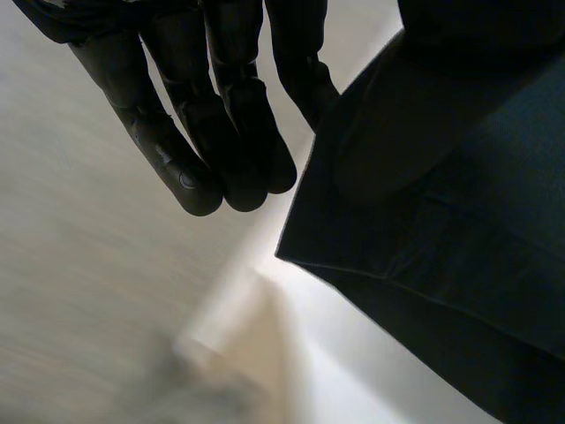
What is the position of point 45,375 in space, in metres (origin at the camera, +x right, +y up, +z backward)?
(-0.379, -0.257, -0.547)

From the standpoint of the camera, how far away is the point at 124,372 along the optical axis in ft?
1.960

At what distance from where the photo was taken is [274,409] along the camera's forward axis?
0.335 metres

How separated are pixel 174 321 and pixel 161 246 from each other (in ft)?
0.457

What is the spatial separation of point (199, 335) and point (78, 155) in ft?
1.214

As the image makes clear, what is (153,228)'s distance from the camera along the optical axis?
1.920 ft

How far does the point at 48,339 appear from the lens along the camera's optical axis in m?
0.541

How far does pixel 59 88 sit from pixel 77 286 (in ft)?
0.987

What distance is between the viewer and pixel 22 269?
1.677ft

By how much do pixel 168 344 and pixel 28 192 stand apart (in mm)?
337

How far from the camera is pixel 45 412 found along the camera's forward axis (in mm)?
555

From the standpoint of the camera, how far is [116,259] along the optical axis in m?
0.567

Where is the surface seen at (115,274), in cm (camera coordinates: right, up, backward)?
(-27.7, -9.8, -56.9)

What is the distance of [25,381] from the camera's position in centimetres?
53.6

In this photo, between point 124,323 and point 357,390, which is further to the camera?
point 124,323

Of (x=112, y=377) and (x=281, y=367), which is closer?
(x=281, y=367)

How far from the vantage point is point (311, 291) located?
476 mm

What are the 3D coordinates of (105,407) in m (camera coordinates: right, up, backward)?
(-0.306, -0.332, -0.591)

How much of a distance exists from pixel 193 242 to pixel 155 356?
21.5 cm

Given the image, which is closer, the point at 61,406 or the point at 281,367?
the point at 281,367

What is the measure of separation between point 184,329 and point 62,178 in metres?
0.324
